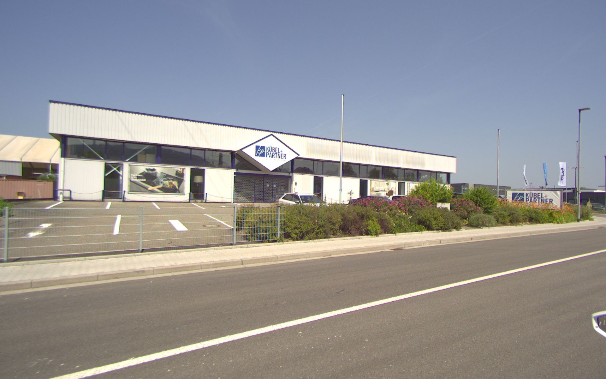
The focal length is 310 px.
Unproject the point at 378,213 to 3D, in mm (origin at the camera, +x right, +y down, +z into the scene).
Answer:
(3008, 863, 12727)

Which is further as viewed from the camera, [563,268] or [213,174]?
[213,174]

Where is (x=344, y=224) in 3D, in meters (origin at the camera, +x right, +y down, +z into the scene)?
(1.52, 1.21, 12.08)

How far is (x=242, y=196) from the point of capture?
28.8 m

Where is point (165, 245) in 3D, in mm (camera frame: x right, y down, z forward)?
(-4004, 1485, 8893)

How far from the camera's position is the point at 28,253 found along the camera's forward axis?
7421 mm

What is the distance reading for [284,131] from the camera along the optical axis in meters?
29.6

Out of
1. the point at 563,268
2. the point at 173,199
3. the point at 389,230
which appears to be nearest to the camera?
the point at 563,268

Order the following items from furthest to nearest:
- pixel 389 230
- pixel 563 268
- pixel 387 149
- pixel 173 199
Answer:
pixel 387 149 > pixel 173 199 > pixel 389 230 > pixel 563 268

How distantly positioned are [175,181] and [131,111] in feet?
19.4

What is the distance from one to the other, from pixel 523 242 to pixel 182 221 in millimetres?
13581

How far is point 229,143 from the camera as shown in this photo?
27.0m

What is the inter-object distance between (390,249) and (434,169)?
35.1 meters

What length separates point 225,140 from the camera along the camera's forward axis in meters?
26.8

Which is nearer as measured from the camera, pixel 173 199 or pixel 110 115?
pixel 110 115

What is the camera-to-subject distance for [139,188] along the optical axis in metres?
24.0

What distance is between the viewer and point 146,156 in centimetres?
2479

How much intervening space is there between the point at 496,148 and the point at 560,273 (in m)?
17.7

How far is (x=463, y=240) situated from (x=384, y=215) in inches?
121

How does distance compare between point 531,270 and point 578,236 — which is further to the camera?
point 578,236

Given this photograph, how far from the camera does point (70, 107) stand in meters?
21.4

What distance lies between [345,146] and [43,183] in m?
32.5

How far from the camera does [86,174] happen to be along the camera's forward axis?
22.3 meters
